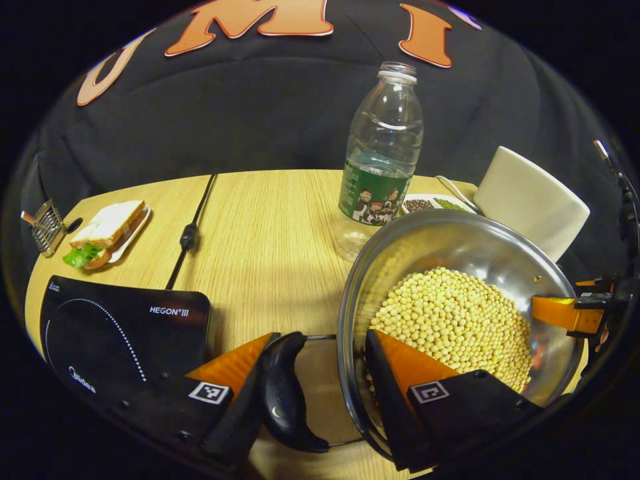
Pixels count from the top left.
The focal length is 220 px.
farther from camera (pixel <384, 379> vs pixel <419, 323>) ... pixel <419, 323>
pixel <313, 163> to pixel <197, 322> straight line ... 0.44 meters
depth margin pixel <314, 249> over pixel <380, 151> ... 0.10 meters
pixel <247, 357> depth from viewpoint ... 0.10 meters
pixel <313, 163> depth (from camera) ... 0.46 meters
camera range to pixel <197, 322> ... 0.12 meters
